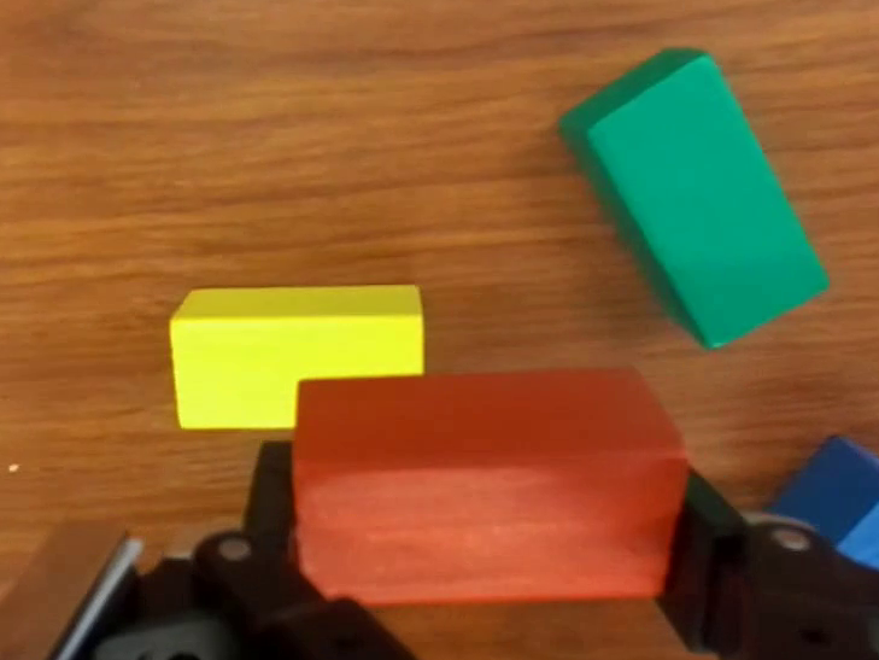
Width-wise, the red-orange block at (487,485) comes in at 3.8 centimeters.
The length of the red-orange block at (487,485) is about 6.1 centimeters.
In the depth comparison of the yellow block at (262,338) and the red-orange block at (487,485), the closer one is the red-orange block.
